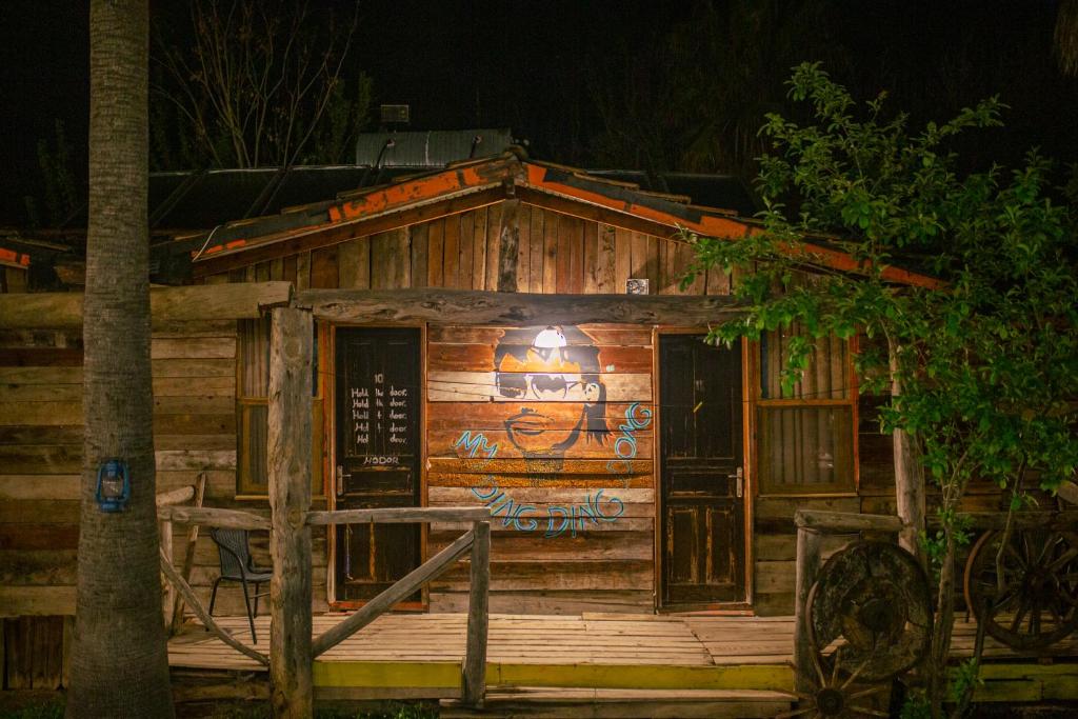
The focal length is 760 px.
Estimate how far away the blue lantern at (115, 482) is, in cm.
482.0
